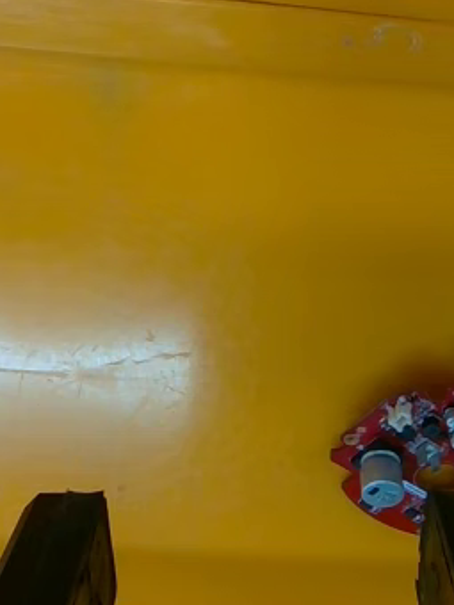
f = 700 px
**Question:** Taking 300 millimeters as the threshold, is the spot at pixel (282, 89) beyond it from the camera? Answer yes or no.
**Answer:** no

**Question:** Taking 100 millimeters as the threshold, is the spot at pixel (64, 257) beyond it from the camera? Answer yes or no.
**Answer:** yes

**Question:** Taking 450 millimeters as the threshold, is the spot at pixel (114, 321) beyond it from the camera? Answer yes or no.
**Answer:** no

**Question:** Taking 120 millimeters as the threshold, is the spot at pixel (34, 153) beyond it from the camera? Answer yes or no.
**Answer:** yes

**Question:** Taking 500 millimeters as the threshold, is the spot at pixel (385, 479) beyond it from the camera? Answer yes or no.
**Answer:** no

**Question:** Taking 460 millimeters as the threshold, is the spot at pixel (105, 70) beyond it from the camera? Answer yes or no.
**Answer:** no

